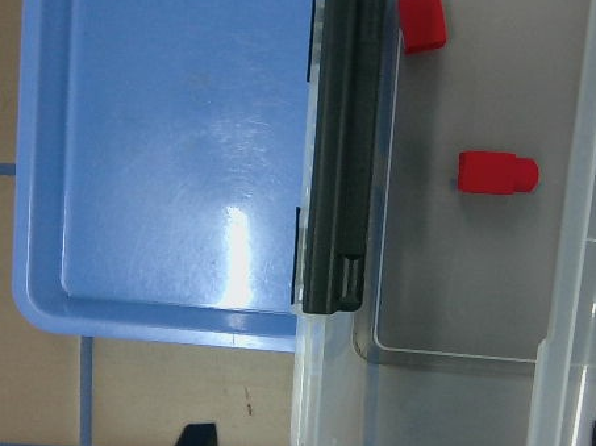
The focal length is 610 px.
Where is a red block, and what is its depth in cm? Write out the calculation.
Pixel: (484, 173)
Opposite edges: (459, 173), (538, 173)
Apparent size = 538 - 459 = 79 px
Physical size ≈ 6.0 cm
Distance from the camera = focal length * physical size / apparent size = 610 * 6.0 / 79 = 46.3 cm
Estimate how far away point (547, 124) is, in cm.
48.6
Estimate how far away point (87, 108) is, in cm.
49.3
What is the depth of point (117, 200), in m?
0.497
